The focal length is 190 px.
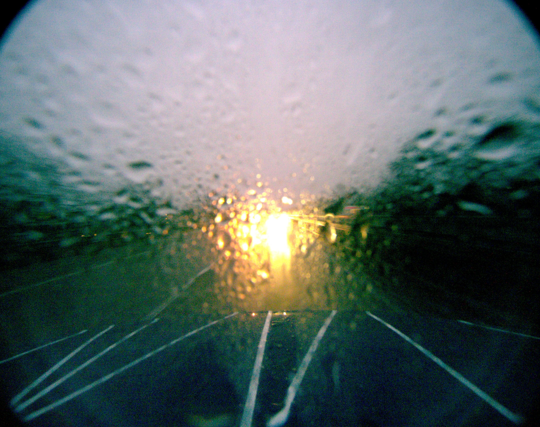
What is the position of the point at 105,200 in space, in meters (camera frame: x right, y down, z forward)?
(-18.35, -1.65, 21.04)

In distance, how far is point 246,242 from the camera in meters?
11.4

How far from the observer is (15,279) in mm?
5848

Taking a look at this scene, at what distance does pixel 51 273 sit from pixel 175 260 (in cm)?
386

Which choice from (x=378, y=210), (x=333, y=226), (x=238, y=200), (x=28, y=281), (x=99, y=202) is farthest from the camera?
(x=238, y=200)

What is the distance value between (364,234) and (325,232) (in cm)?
646

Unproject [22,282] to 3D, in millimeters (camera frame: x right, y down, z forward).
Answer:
(-7224, 1927, 5510)

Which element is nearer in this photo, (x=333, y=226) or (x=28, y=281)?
(x=28, y=281)

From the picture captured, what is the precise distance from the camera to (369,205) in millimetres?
46946

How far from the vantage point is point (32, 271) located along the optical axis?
683 cm

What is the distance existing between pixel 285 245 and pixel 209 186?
39291 mm

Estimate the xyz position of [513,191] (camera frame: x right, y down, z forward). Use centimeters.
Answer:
(2051, -202, 1607)

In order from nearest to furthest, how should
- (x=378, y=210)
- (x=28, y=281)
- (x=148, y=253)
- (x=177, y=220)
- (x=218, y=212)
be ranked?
(x=28, y=281), (x=148, y=253), (x=378, y=210), (x=177, y=220), (x=218, y=212)

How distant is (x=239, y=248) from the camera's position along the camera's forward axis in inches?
372

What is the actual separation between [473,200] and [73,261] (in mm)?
33676

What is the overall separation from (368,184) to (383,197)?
348 inches

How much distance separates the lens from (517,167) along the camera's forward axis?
1833cm

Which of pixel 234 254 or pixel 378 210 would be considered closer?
pixel 234 254

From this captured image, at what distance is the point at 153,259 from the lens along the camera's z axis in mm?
7760

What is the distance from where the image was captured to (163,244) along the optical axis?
12.2 m

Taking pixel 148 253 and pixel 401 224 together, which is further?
pixel 148 253

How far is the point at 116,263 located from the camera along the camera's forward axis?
289 inches

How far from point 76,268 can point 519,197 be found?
29.3 meters
